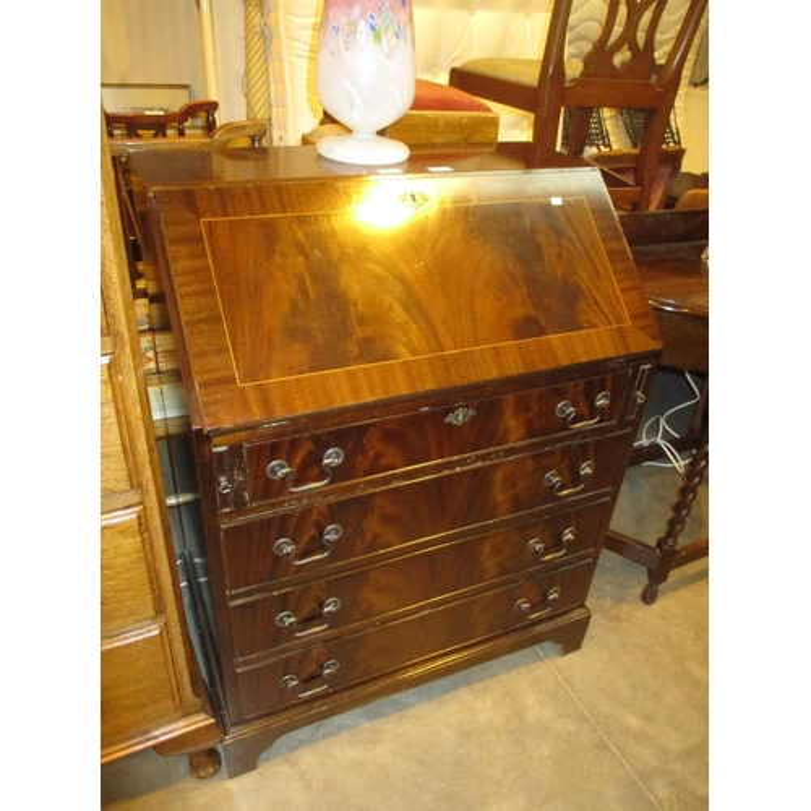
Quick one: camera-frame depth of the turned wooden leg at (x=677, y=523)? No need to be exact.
207 cm
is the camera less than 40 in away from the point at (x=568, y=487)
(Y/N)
N
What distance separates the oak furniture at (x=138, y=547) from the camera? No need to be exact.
139 cm
